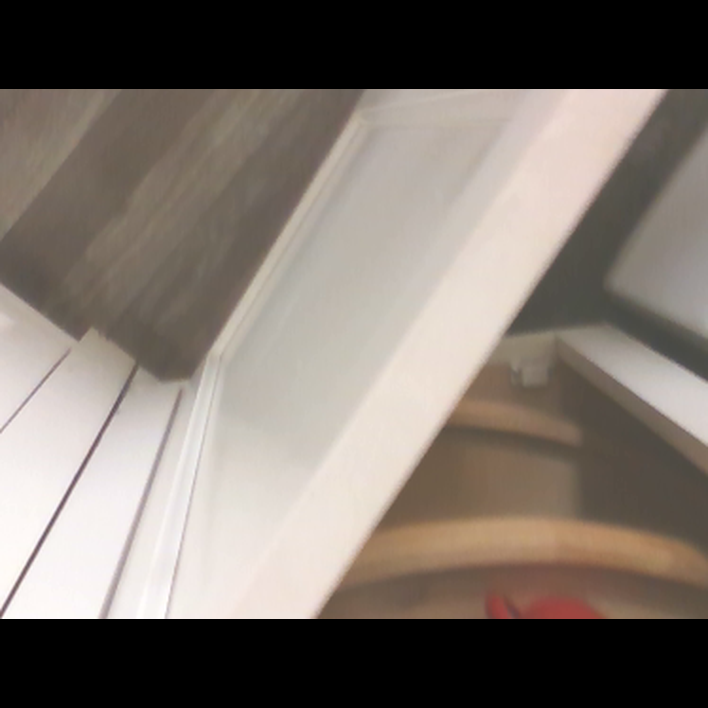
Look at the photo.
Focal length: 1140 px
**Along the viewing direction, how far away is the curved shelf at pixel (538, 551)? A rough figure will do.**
662 millimetres

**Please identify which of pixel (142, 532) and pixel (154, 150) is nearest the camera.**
pixel (142, 532)

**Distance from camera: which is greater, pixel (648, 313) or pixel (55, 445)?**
pixel (648, 313)

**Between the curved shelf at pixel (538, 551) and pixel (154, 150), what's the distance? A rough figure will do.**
575 millimetres

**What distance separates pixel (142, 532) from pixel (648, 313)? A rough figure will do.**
497 millimetres

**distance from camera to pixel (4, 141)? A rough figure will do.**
1042 millimetres

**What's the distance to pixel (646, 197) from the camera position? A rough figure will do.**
1097 millimetres

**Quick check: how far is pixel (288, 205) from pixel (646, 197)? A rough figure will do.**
341 millimetres

